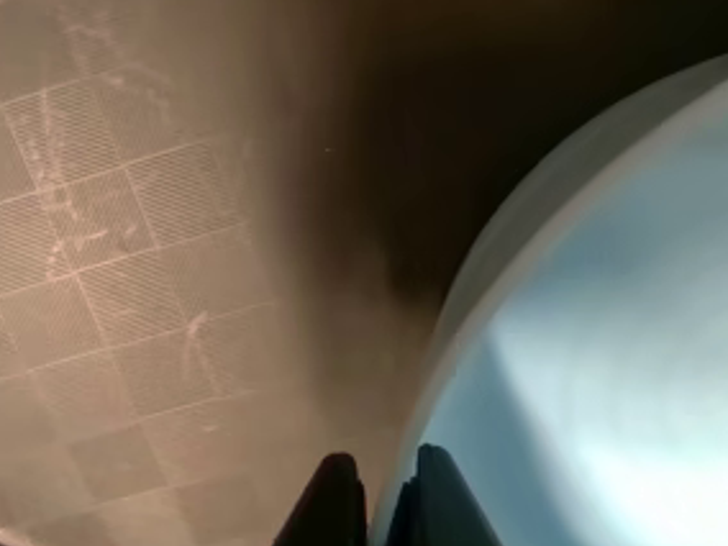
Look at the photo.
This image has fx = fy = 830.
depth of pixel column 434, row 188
About 114mm.
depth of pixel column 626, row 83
About 109mm.
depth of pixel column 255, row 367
About 124mm.
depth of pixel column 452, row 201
About 115mm.
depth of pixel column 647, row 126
About 106mm.
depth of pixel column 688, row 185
About 113mm.
